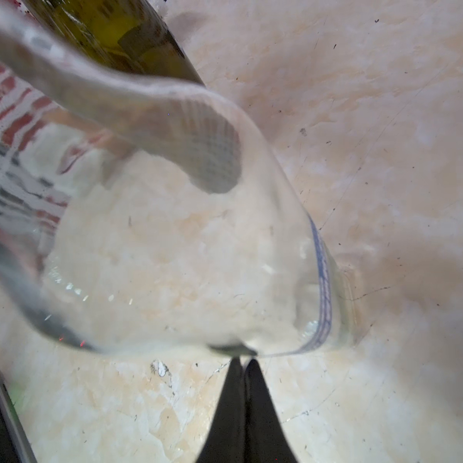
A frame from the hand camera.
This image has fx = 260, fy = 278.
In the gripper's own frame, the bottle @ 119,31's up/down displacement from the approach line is 12 centimetres up.
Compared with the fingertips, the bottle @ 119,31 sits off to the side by 8 centimetres left.
